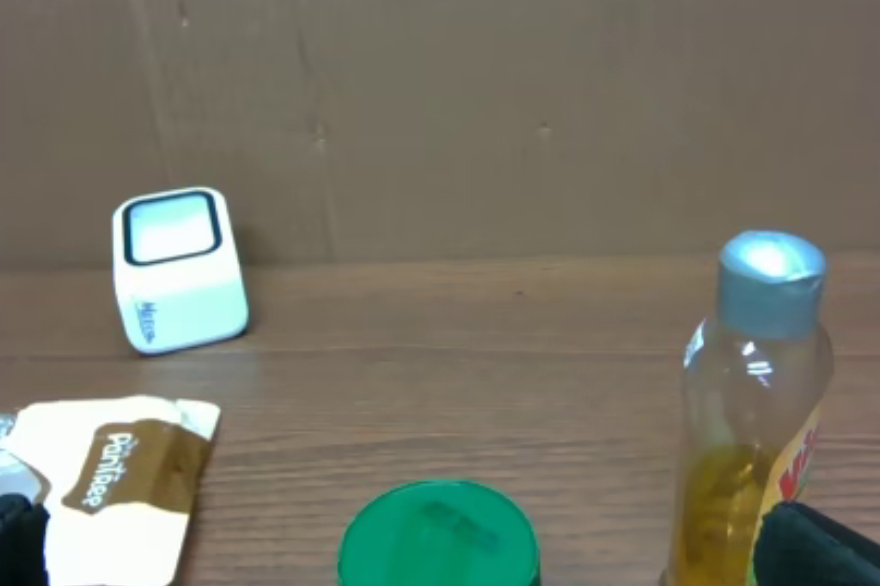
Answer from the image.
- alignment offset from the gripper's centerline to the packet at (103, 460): Left 0.169 meters, down 0.174 meters.
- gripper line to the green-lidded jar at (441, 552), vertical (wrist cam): Down 0.103 meters.
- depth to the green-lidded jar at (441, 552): 0.226 meters.
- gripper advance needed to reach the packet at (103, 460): 0.227 meters.
